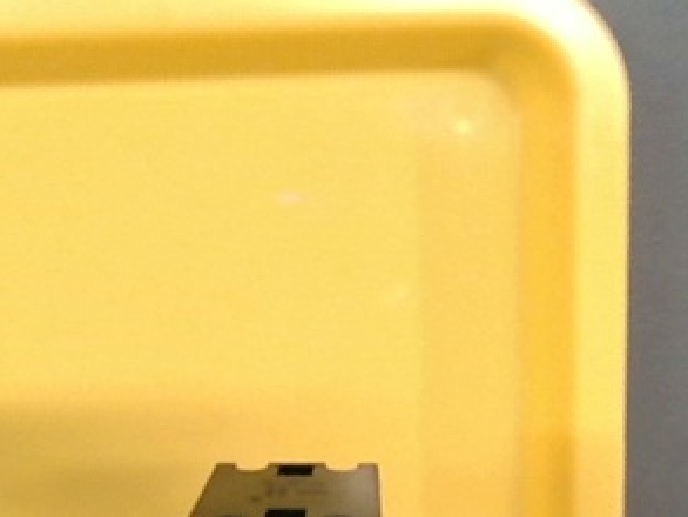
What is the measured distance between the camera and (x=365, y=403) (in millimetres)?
281

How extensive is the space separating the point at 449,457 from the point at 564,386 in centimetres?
4.5

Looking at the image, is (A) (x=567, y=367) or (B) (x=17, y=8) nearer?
(B) (x=17, y=8)

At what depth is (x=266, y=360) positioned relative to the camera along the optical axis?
0.911 ft

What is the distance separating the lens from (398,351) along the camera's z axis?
0.917 feet

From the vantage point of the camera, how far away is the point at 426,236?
0.28 m

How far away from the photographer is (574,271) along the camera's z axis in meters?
0.26

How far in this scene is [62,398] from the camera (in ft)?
0.90

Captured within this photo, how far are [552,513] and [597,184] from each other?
0.328 feet

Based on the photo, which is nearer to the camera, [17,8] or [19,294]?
[17,8]

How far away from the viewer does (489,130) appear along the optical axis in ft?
0.90

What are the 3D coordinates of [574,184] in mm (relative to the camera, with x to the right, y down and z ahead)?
(63, -20, 254)

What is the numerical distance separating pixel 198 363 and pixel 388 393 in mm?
59

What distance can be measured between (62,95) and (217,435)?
0.366ft

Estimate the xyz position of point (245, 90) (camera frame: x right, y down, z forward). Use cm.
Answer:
(-2.9, -4.9, 27.0)

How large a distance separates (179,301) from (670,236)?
0.499 ft

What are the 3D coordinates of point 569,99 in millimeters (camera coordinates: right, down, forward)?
(61, -43, 253)

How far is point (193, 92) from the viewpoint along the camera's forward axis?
270 millimetres

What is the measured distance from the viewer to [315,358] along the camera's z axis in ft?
0.91

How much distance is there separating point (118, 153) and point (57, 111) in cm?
2.1

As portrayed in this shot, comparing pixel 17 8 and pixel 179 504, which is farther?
pixel 179 504
